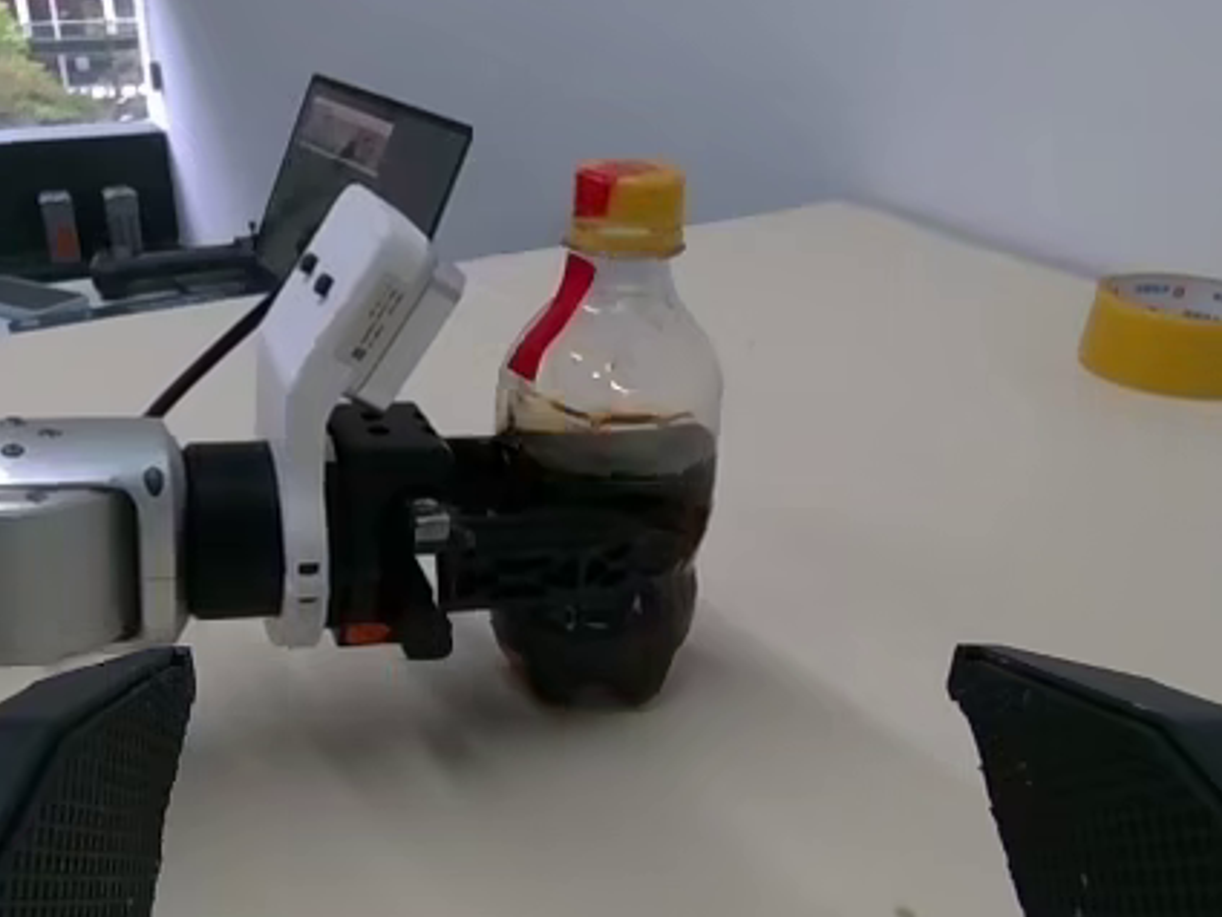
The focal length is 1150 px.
(1) Relative to the camera, what is the 3D location of the red label? Give three values in inches along the axes x right, y down, z forward.
Solution: (1.4, -3.3, 12.7)
(2) Identify the bottle and give its position relative to the camera as x, y, z in inches, using the axes x right, y down, z forward.
Solution: (1.7, -2.0, 12.6)
